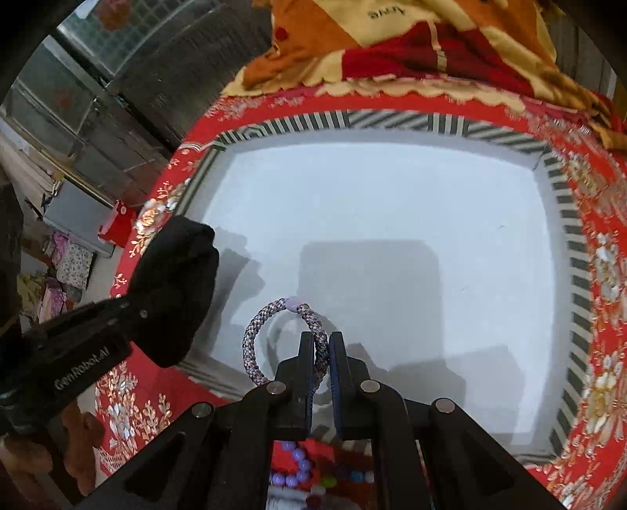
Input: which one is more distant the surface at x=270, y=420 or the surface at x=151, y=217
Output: The surface at x=151, y=217
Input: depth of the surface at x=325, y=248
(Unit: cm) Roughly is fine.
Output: Roughly 17 cm
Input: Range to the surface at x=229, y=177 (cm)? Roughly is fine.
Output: Roughly 24 cm
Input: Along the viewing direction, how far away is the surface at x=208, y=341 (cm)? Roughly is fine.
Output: Roughly 18 cm
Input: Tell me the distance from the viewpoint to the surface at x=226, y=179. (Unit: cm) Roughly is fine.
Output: Roughly 24 cm
